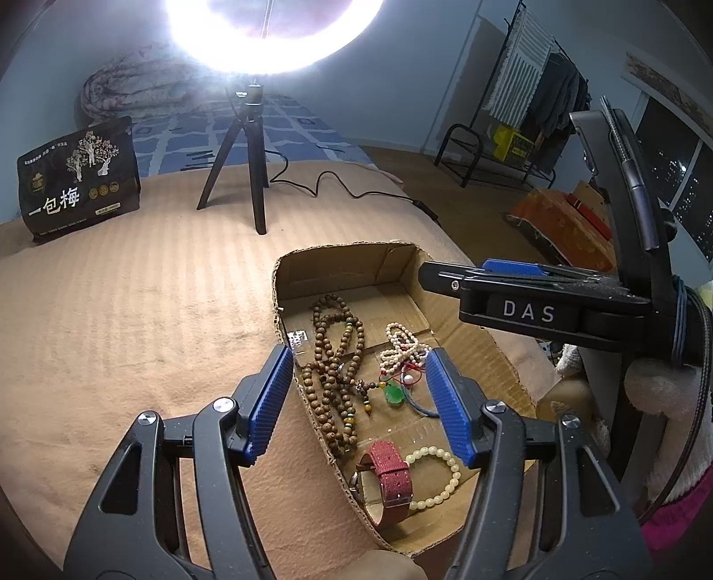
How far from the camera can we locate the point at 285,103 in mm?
1052

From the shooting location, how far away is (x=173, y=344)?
212 millimetres

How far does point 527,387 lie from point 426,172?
165.4cm

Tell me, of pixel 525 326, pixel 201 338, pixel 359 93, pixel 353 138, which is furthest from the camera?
pixel 353 138

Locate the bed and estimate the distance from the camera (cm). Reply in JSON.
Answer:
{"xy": [133, 321], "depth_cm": 21.0}

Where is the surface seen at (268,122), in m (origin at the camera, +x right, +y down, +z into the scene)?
(-0.300, -0.535, 0.774)

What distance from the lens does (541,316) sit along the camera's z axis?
0.281 feet

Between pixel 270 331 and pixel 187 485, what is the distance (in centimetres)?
16.6

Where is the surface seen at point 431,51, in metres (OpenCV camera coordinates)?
(0.504, -1.567, 1.327)

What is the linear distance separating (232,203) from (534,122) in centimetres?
232.9

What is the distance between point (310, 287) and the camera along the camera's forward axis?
28.3cm

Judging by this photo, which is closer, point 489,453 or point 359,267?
point 489,453

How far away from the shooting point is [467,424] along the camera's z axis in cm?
7.1

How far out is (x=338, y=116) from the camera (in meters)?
1.53

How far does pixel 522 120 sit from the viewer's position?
157.4 cm

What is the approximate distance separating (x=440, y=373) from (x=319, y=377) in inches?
6.11

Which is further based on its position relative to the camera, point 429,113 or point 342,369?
point 429,113

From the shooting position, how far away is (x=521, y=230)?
142.5 centimetres
